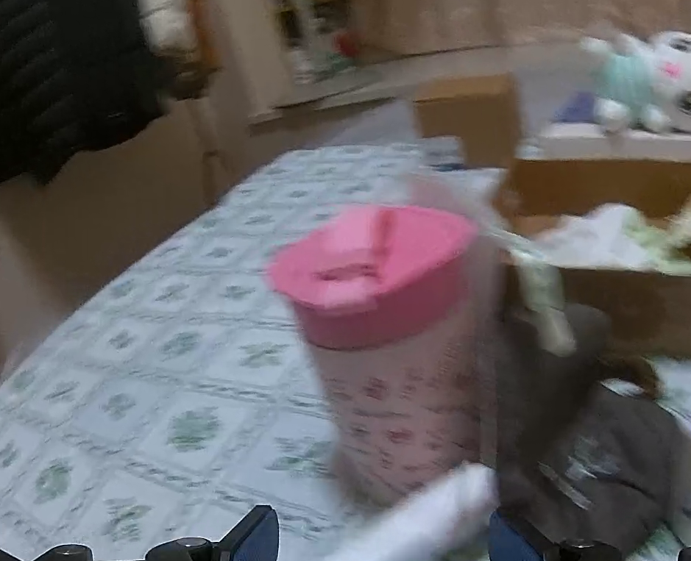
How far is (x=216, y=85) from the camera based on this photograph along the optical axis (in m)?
1.777

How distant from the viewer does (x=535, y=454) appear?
0.737 ft

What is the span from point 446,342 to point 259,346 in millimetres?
244

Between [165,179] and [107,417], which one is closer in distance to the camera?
[107,417]

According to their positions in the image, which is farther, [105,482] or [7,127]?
[7,127]

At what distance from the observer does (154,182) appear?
162.3 centimetres

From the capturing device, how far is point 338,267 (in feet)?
0.704

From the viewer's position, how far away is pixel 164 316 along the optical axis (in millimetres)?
561

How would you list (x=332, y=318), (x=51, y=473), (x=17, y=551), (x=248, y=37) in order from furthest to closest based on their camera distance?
1. (x=248, y=37)
2. (x=51, y=473)
3. (x=17, y=551)
4. (x=332, y=318)

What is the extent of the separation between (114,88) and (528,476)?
110.1 centimetres

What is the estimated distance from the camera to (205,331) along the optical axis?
498 millimetres

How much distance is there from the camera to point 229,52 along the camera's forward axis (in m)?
1.770

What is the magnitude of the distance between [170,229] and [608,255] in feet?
4.960

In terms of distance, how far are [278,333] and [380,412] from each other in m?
0.231

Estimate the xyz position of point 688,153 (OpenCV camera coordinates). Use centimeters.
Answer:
(35.3, -15.1, 49.1)

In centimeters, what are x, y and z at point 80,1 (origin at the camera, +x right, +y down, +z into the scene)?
(-54.9, -60.7, 95.1)

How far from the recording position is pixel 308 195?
0.768 metres

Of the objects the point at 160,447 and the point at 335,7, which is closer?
the point at 160,447

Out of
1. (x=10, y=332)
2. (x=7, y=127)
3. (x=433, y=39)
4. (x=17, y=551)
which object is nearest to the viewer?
(x=17, y=551)

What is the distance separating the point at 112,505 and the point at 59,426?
145 millimetres

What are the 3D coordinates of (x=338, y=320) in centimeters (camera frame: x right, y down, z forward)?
(-0.3, 1.6, 21.9)

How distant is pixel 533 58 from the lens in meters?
1.634

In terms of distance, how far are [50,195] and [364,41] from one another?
1.507m
